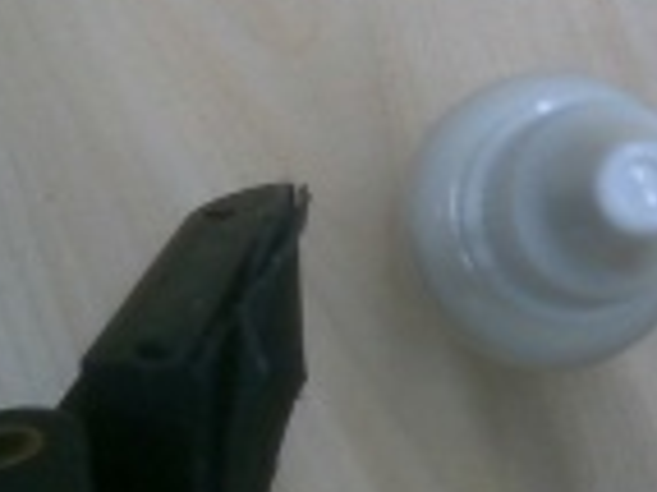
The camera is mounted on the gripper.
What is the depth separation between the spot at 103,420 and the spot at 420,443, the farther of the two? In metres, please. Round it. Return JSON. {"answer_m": 0.08}
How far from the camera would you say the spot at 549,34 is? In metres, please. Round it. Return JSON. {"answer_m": 0.15}
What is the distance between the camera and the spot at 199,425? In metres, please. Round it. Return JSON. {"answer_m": 0.07}
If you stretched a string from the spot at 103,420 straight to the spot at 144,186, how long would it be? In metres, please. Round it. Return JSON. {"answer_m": 0.08}
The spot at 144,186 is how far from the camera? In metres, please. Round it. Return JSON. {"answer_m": 0.15}
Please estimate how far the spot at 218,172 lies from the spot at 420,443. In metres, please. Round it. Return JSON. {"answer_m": 0.05}
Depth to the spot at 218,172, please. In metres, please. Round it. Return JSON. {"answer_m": 0.15}
